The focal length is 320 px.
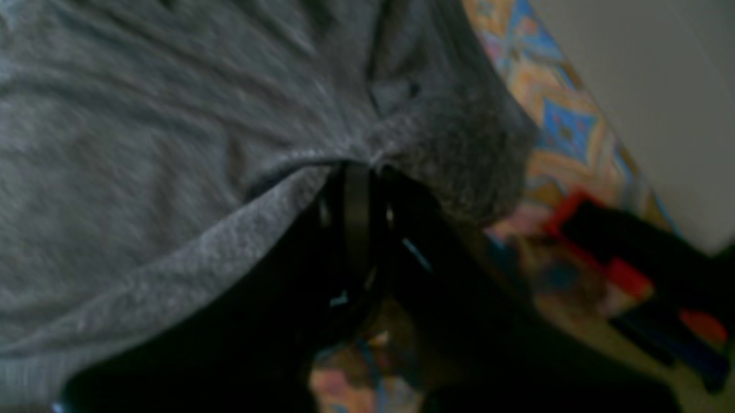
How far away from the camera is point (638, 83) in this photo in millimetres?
172

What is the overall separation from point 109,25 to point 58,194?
10.1 centimetres

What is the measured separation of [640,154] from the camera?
16.6 centimetres

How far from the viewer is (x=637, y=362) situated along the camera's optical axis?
0.15 metres

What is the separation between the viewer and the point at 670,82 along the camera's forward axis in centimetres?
17.1

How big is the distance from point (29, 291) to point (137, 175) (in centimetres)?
7.9

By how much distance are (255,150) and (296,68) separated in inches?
2.06

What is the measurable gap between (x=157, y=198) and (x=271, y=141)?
6.7 cm

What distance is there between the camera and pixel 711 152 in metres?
0.16

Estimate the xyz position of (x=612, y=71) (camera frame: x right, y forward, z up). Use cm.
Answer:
(13.6, 17.4, 7.6)

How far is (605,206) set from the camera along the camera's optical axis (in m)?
0.15

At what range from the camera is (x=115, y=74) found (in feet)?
0.59

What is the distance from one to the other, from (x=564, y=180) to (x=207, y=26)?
0.22 metres

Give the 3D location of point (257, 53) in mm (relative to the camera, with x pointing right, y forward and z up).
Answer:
(-64, 180, 88)

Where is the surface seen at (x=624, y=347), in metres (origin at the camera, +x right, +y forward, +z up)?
(0.123, 0.150, -0.068)

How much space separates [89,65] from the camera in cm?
18.0

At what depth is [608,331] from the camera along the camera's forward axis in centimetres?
15.2
